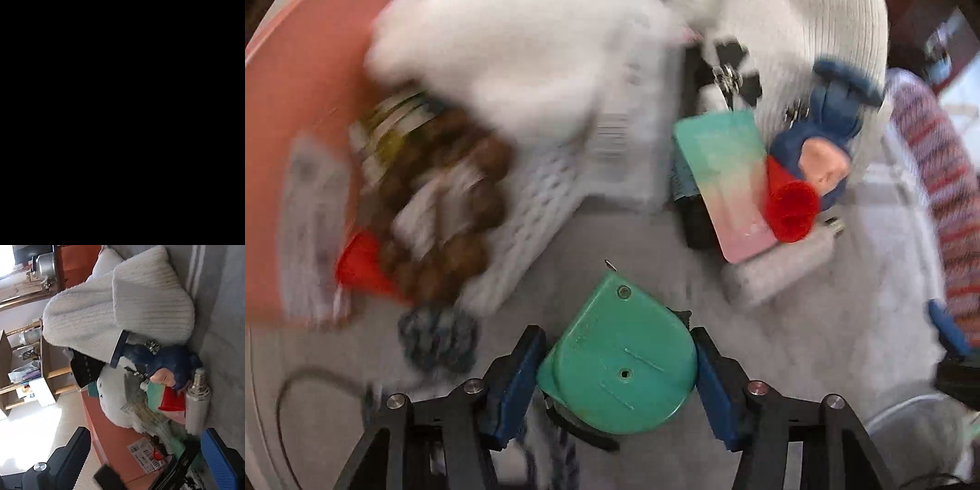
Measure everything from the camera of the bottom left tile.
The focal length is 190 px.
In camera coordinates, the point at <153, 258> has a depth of 7 in.
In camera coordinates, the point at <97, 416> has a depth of 19 in.
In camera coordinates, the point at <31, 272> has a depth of 69 in.
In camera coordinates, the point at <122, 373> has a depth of 13 in.
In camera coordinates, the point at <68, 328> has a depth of 8 in.
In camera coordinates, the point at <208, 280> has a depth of 6 in.
